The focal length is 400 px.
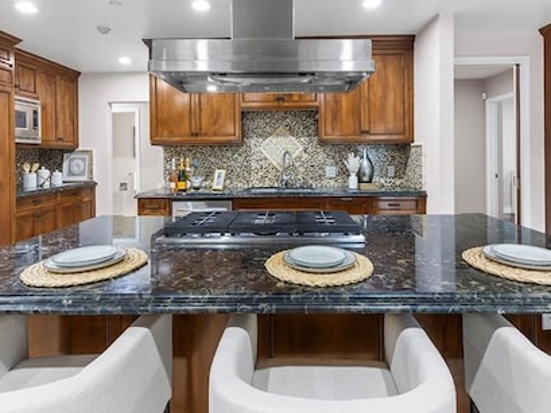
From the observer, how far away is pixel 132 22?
333 cm

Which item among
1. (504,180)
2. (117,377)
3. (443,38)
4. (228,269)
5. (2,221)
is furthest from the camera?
(504,180)

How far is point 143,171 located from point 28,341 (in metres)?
4.50

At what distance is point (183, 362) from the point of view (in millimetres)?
1345

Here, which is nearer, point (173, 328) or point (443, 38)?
point (173, 328)

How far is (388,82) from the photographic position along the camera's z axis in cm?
378

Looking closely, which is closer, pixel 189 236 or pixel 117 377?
pixel 117 377

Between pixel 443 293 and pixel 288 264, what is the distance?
438 millimetres

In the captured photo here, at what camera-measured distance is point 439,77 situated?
10.1 feet

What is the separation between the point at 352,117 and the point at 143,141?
3104mm

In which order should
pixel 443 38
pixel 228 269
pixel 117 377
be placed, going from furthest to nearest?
pixel 443 38
pixel 228 269
pixel 117 377

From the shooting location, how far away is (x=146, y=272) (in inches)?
48.6

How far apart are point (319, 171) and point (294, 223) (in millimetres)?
2536

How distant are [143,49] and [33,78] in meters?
1.35

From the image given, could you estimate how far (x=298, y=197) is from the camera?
12.0 ft

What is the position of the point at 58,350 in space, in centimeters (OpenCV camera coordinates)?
(-72, 48, 139)

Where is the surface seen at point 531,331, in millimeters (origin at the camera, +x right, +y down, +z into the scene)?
(862, 418, 1355)

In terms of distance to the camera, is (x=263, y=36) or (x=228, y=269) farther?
(x=263, y=36)

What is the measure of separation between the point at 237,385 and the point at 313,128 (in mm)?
3687

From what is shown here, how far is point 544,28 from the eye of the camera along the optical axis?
342 cm

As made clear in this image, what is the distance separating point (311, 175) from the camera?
4.26 metres

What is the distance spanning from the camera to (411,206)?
11.6 feet

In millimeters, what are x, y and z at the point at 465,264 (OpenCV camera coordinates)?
(601, 181, 1268)
